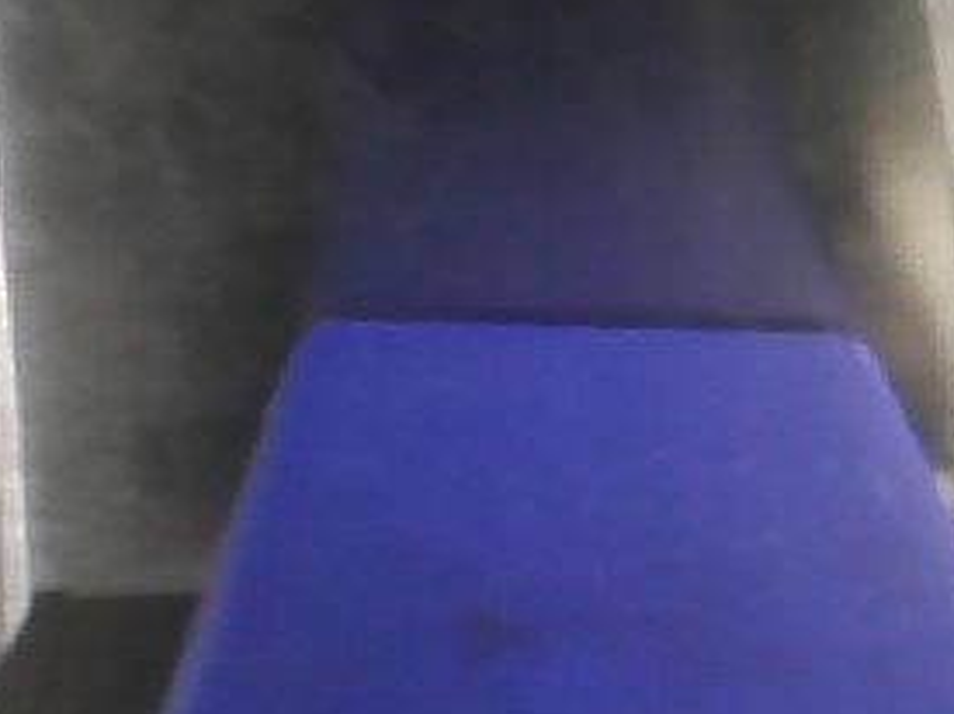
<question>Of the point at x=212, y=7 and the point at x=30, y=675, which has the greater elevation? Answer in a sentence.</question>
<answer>The point at x=30, y=675 is higher.</answer>
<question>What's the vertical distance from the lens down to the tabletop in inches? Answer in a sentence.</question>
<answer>The camera is at 4.8 inches.</answer>
